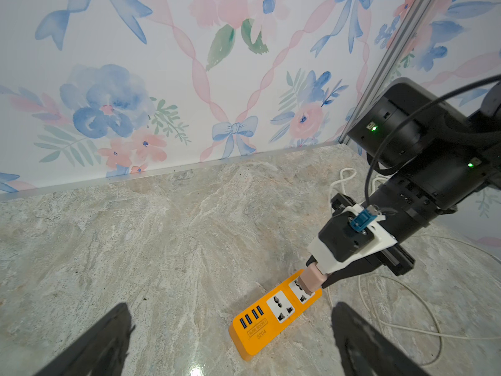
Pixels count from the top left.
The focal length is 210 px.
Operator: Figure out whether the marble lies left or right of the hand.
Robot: Left
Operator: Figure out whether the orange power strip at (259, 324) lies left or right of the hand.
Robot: Right
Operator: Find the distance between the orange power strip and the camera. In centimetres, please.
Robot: Approx. 30.0 cm
